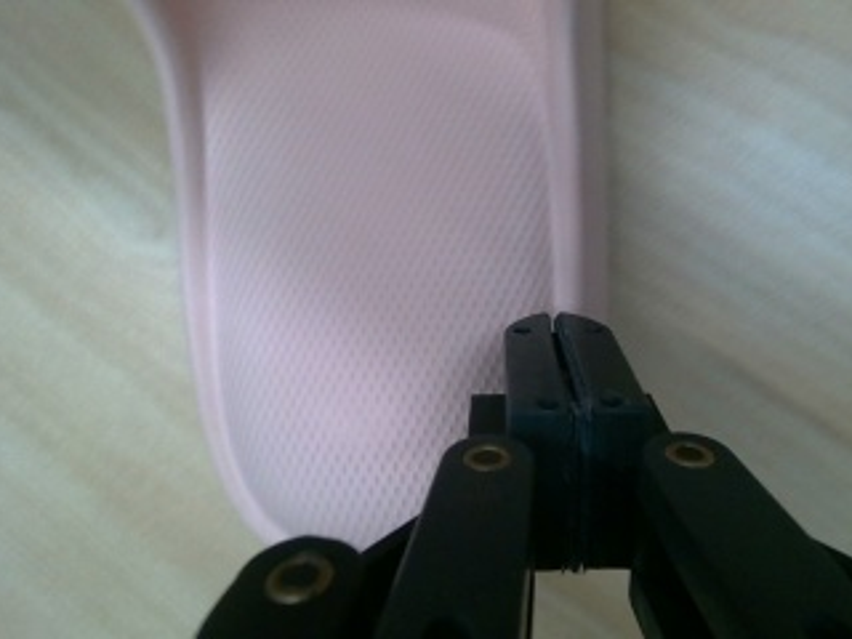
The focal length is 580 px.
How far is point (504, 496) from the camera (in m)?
0.064
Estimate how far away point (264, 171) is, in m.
0.133
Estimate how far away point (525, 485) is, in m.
0.066
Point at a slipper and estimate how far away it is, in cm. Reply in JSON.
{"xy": [387, 131], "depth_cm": 12.8}
